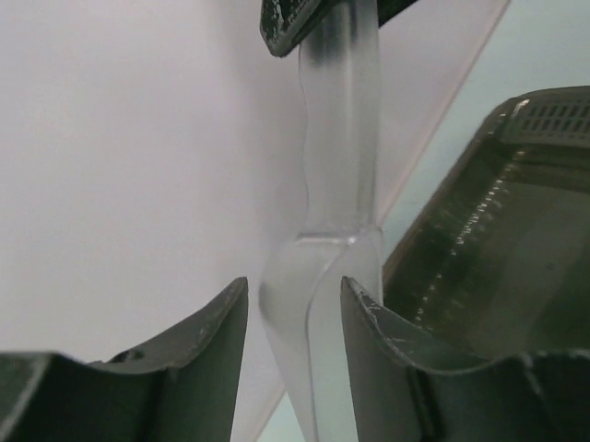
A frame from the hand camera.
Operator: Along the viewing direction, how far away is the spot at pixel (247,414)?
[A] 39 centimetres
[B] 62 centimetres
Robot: B
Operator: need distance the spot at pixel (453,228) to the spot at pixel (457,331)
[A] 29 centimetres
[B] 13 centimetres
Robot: B
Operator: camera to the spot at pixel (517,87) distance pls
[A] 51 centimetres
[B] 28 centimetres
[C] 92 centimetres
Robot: A
